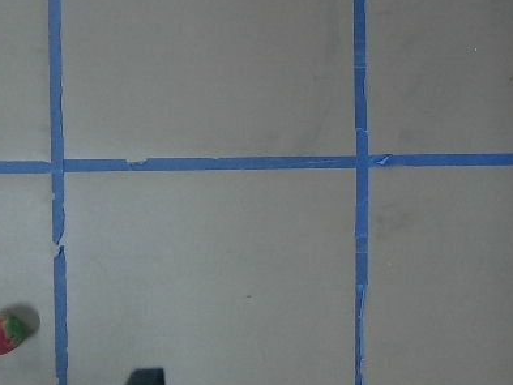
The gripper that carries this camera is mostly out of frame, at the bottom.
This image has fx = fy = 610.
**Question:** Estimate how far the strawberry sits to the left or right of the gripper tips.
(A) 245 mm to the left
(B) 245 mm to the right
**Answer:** (A) 245 mm to the left

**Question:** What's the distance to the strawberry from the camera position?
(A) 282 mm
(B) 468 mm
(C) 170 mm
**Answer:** (B) 468 mm

